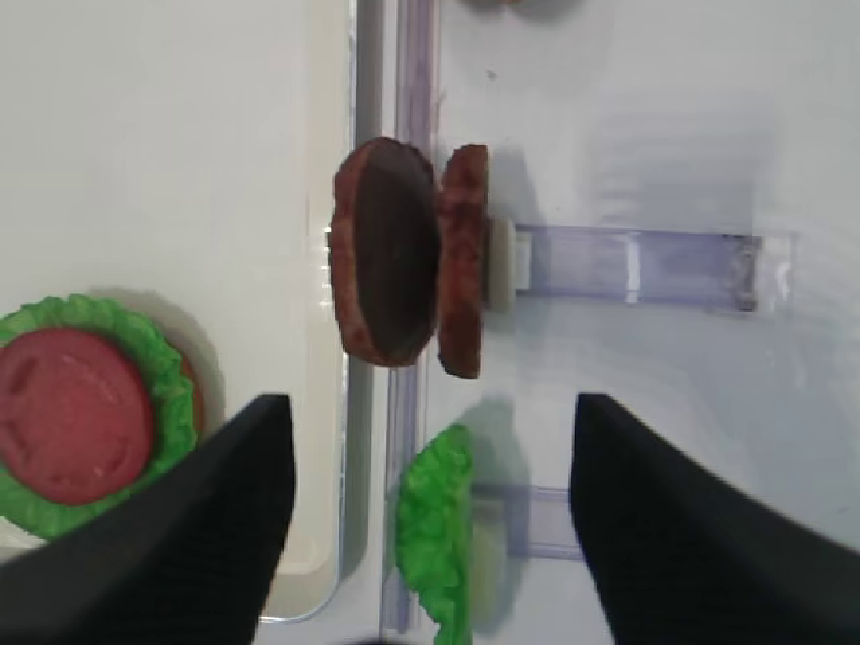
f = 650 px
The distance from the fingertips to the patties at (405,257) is 0.144 m.
